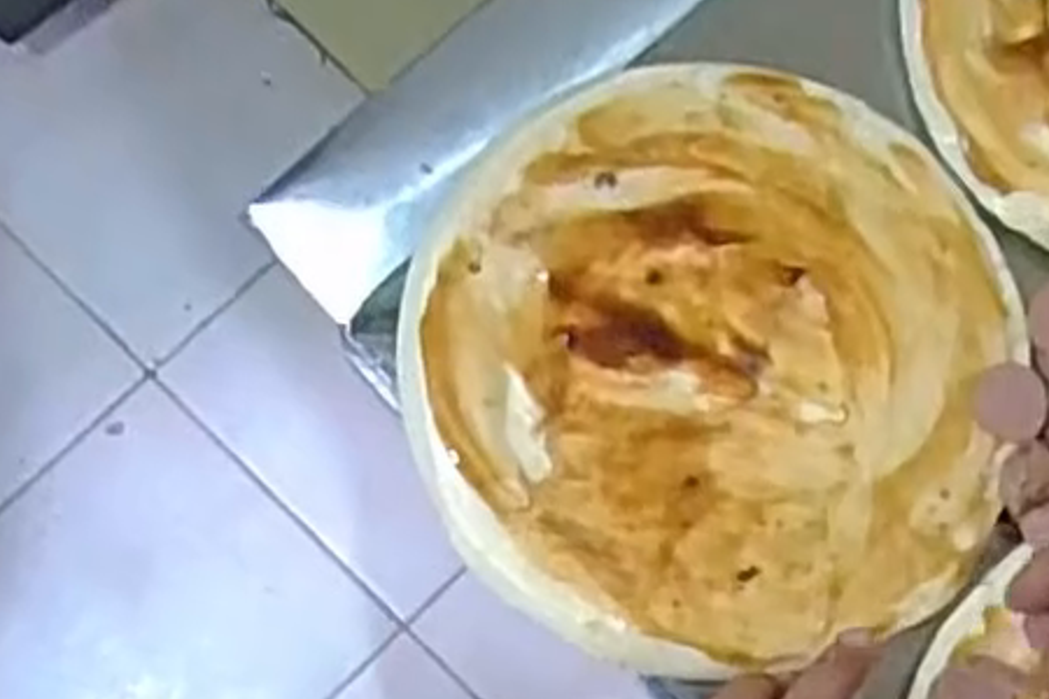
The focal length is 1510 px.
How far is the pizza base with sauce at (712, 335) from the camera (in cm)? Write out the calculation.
Endpoints: (396, 351), (1028, 351)
Real size: about 20.8 cm
Size in the image = 1028 - 396 = 632 px
Depth = focal length * real size / size in the image = 1510 * 20.8 / 632 = 49.7 cm
